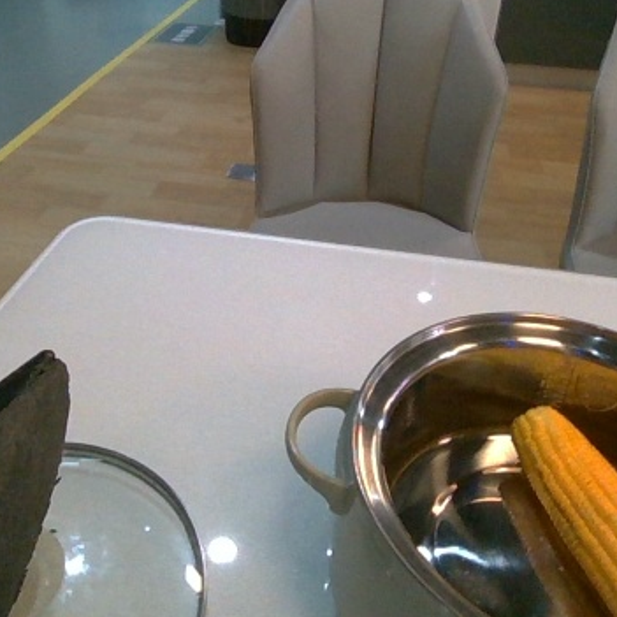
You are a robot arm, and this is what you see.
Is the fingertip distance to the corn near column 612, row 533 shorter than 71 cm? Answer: Yes
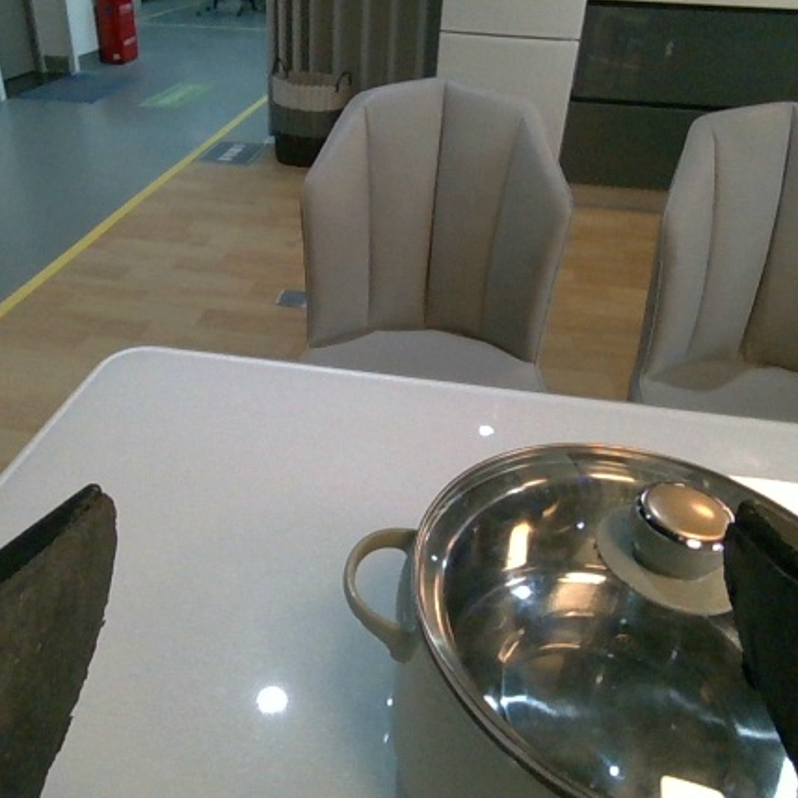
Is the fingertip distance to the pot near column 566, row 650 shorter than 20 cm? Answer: No
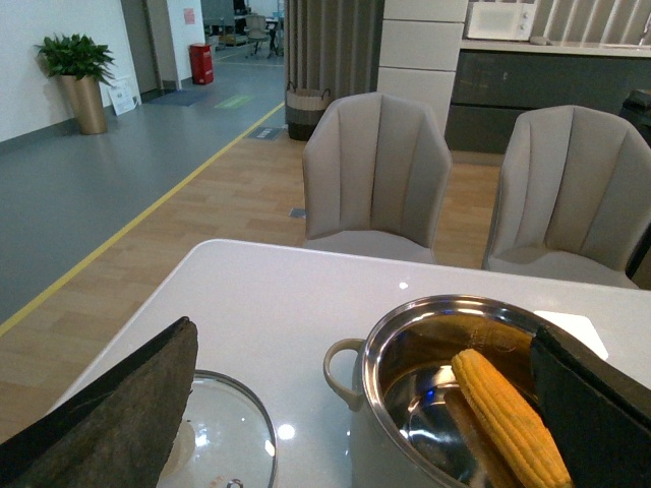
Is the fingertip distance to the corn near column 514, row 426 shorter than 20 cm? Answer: No
